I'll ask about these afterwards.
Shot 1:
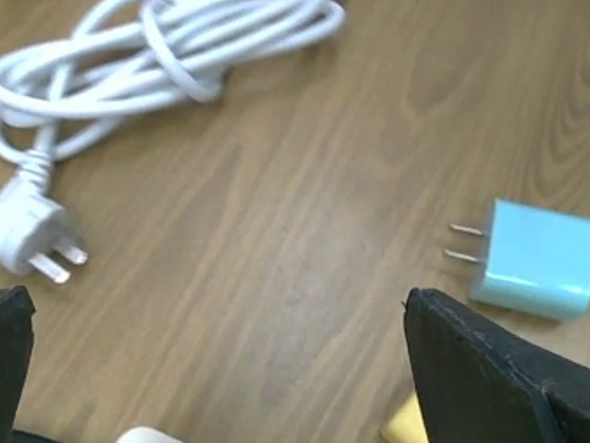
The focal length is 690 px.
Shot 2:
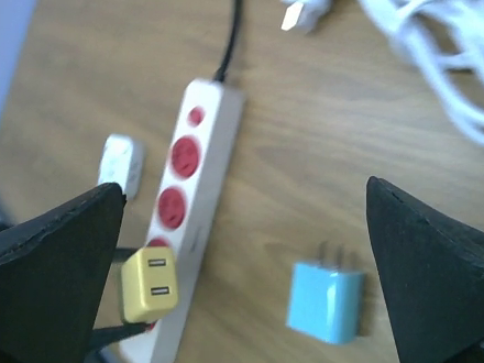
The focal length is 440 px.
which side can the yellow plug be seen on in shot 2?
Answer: left
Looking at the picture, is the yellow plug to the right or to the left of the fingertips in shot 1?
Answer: right
